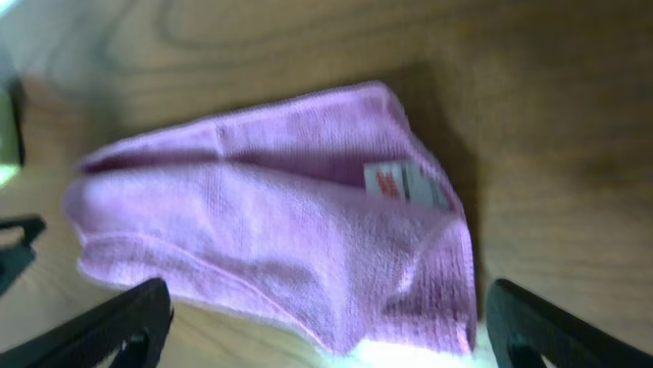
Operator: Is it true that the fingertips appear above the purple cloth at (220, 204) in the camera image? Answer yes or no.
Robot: No.
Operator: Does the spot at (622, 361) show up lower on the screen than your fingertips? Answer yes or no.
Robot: Yes.
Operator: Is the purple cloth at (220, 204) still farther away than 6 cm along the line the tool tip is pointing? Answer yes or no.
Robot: Yes
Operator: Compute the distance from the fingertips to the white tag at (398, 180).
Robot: 8.0 cm in a straight line.
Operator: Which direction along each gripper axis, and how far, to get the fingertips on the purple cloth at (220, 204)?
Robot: Go 6.5 cm to the left, 2.8 cm down and 11.0 cm forward.
